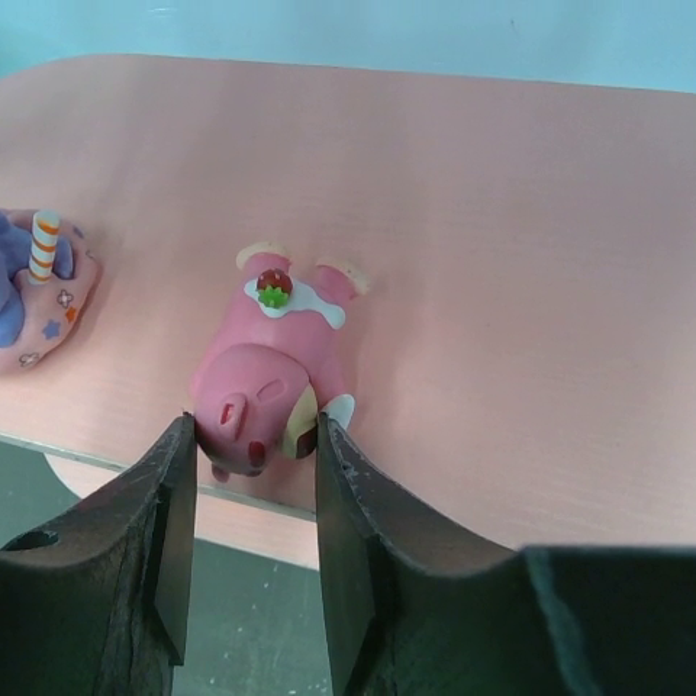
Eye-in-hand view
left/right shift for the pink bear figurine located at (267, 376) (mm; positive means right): 2
